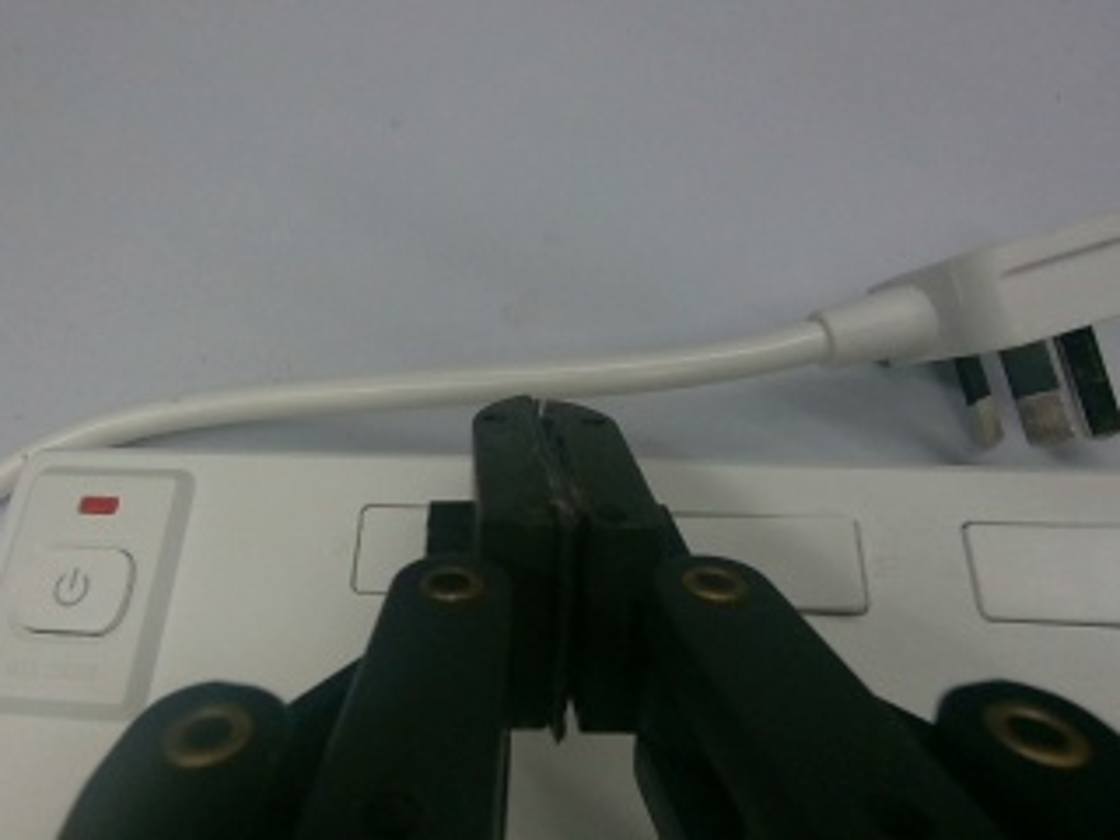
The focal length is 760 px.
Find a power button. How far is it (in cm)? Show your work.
Position in the image: (78, 579)
Edges: (70, 631), (77, 547)
Apparent size = √((77 − 70)² + (631 − 547)²) = 84 px
Actual size ≈ 1.3 cm
Distance = focal length × actual size / apparent size = 760 × 1.3 / 84 = 11.8 cm
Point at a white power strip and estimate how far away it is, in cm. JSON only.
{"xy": [197, 568], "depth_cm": 11.8}
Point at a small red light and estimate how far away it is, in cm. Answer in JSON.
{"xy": [99, 505], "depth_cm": 12.3}
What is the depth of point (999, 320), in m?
0.11
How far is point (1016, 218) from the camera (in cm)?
15.8
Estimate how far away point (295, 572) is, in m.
0.12
